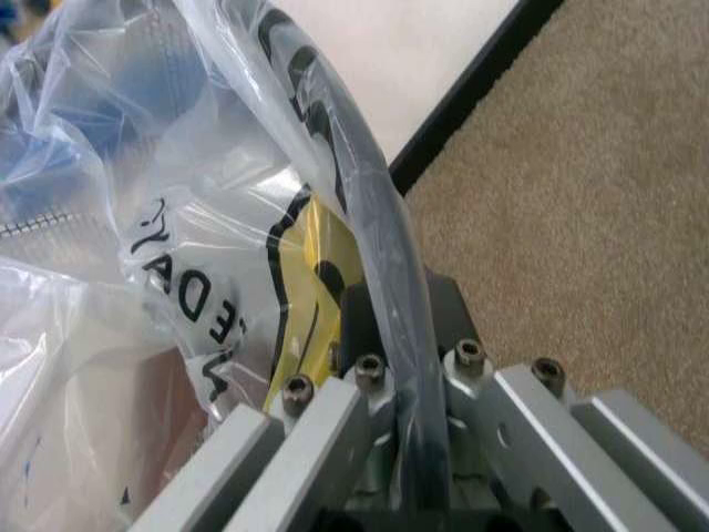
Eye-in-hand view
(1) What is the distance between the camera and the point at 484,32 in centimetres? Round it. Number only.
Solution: 45
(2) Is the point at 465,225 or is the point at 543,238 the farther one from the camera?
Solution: point at 465,225
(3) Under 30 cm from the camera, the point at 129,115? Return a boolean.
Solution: True
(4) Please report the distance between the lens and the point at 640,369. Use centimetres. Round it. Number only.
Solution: 32
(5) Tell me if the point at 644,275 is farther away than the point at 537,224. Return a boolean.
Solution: False
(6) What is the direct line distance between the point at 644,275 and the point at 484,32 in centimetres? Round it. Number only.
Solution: 28
